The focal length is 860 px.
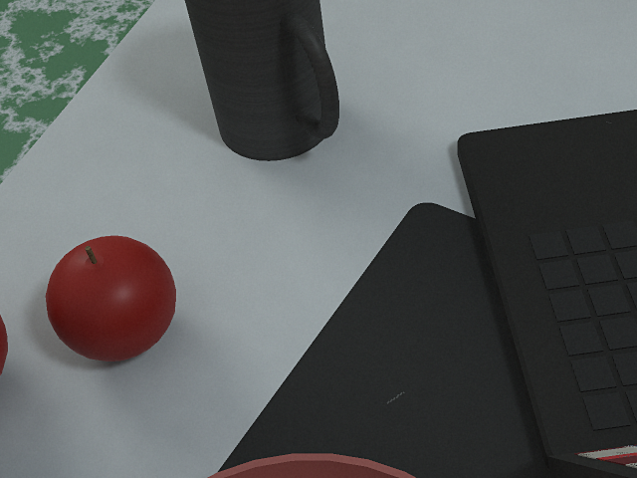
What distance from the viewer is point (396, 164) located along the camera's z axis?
0.497 m

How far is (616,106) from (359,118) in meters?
0.154

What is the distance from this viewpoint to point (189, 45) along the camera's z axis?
0.593m

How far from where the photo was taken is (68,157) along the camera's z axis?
20.91 inches

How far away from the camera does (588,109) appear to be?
0.510 metres

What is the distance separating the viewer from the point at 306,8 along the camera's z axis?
0.447m

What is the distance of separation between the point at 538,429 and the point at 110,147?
0.310 meters

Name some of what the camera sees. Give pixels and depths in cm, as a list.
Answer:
- mug [267, 75]: 46.2 cm

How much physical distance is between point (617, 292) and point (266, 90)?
0.212 m

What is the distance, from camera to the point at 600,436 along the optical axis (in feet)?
1.189

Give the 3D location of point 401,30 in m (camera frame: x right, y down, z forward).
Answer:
(0.056, -0.141, 0.579)

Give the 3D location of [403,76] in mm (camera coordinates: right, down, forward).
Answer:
(55, -104, 548)

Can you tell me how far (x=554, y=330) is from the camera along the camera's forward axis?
39.9 cm

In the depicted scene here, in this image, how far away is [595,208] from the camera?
44.4 centimetres
